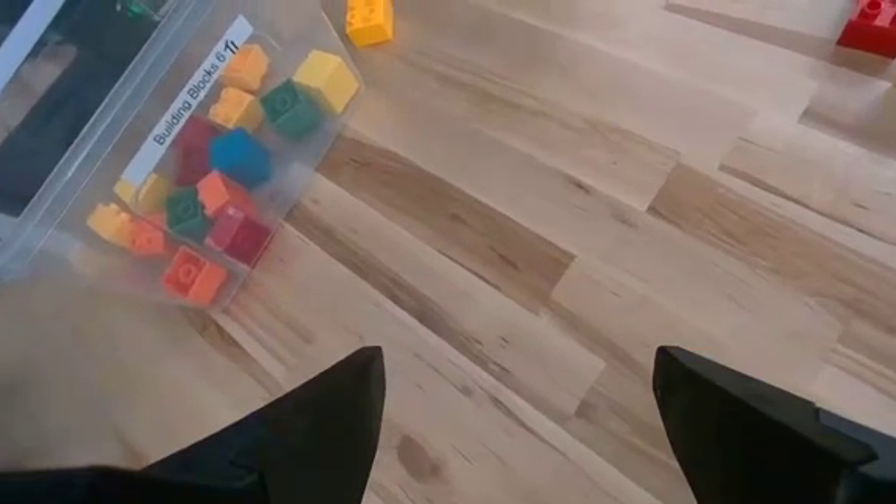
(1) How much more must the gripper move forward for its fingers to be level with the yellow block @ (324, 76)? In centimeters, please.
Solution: 28.7 cm or so.
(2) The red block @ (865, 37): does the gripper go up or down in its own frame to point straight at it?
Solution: In the end effector's frame, pointing straight at the red block @ (865, 37) requires the gripper to move up.
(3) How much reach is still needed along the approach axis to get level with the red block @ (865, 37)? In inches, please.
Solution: 8.7 in more.
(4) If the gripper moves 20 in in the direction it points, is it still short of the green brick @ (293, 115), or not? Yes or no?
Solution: No.
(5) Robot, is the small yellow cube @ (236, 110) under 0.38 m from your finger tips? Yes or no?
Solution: Yes.
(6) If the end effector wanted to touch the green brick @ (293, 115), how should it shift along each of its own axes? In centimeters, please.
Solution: In the end effector's frame, the offset from the fingertips to the green brick @ (293, 115) is 13.8 cm left, 4.0 cm up and 26.9 cm forward.
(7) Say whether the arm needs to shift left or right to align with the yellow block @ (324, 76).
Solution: Looks like left.
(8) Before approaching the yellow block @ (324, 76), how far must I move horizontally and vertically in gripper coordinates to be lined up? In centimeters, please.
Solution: Move the gripper 11.9 cm left and 6.5 cm up.
